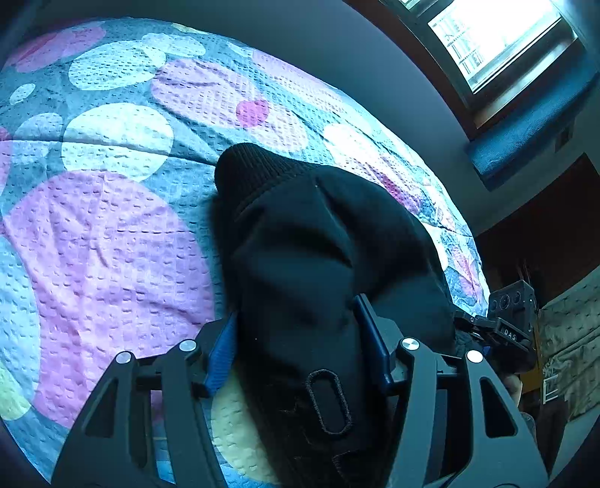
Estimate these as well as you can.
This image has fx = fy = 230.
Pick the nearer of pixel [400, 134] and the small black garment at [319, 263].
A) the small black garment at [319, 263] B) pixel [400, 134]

A

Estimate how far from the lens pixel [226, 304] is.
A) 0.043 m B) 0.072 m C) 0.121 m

C

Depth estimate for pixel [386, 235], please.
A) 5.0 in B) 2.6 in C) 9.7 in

A

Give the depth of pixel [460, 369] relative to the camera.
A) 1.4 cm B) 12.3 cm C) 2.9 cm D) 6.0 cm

D

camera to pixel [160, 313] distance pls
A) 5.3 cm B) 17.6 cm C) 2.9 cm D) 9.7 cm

D

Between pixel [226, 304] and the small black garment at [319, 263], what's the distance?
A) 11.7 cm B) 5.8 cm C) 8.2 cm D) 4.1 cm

B

